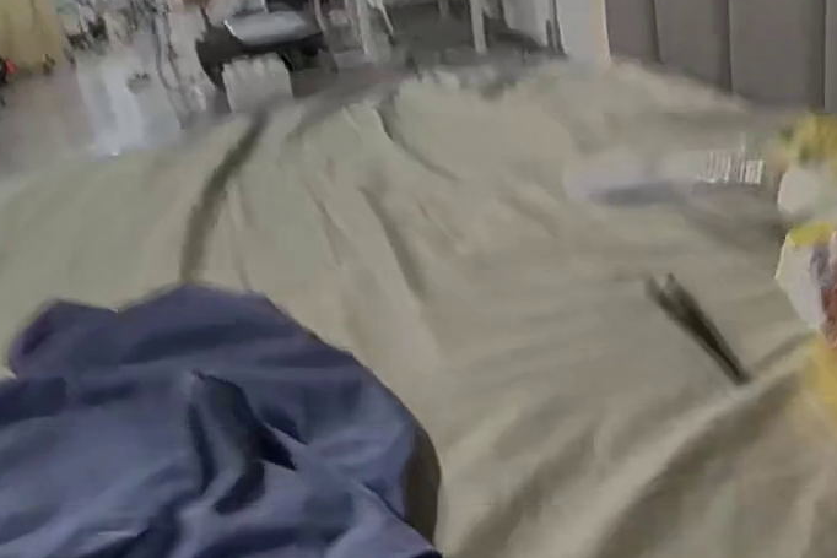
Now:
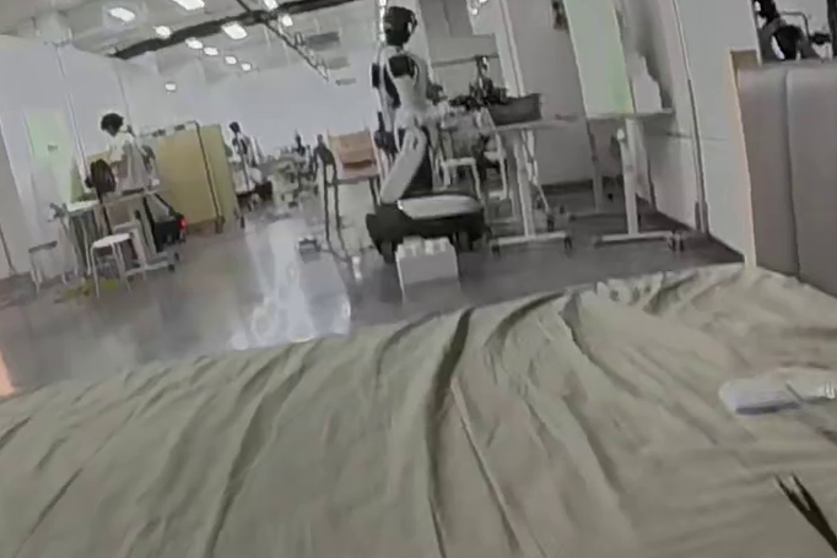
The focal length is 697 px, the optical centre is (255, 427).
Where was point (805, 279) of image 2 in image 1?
[668, 65]
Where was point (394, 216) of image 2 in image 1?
[222, 38]
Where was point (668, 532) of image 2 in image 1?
[491, 351]
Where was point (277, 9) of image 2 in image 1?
out of view
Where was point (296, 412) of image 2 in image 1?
[45, 237]
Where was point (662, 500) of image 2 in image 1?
[484, 308]
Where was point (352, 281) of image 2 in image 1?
[186, 109]
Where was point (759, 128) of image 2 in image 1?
out of view
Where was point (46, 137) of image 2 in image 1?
out of view
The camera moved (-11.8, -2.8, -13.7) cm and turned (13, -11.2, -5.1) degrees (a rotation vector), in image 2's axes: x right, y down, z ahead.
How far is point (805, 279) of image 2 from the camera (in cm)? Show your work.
Same point in image 1: (668, 65)
Lens distortion: too large to triangulate
Depth by eye ≈ 84.6 cm
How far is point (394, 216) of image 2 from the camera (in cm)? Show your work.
Same point in image 1: (222, 38)
Lens distortion: too large to triangulate
Depth by eye ≈ 396.5 cm
